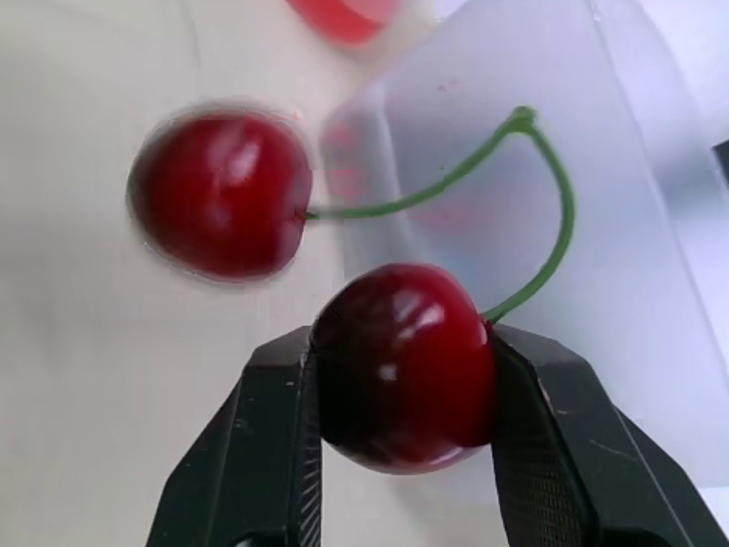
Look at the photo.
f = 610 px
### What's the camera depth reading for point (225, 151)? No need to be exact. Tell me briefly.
The image puts point (225, 151) at a depth of 4 in.

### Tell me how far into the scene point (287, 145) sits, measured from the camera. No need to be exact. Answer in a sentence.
The estimated depth of point (287, 145) from the camera is 4 in.

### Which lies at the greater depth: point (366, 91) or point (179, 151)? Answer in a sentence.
Of point (366, 91) and point (179, 151), the one sitting further away is point (366, 91).

